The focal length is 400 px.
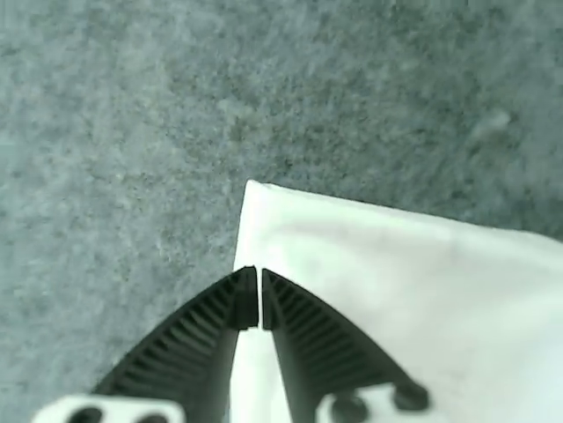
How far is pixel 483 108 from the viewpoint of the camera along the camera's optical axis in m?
0.15

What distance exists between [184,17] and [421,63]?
0.09 meters

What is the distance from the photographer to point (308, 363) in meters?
0.09

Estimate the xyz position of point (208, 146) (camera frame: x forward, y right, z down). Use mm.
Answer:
(149, -27, -25)

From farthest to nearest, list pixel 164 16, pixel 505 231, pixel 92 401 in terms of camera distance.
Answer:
pixel 505 231, pixel 164 16, pixel 92 401

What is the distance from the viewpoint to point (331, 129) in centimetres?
14.9

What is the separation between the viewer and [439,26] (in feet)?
0.46

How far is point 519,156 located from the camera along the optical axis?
156mm

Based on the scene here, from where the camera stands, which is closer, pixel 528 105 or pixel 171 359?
pixel 171 359

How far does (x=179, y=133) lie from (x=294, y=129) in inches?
1.68

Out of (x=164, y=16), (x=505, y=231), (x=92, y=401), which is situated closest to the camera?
(x=92, y=401)

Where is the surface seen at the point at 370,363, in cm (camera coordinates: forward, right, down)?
(8.5, 1.9, 3.2)

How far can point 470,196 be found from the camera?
0.526ft

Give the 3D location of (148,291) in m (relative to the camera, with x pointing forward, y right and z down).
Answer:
(0.165, -0.055, 0.033)

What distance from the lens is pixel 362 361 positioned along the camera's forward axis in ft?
0.28

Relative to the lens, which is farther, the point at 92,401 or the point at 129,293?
the point at 129,293

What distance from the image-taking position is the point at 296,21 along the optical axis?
13.7 centimetres

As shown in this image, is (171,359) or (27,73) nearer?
(171,359)

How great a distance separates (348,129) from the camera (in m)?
0.15

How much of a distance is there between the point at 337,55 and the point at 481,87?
0.06 m

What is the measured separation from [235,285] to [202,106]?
0.224ft

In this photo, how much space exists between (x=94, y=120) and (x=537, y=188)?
17.3 cm

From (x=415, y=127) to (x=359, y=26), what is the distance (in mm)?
42
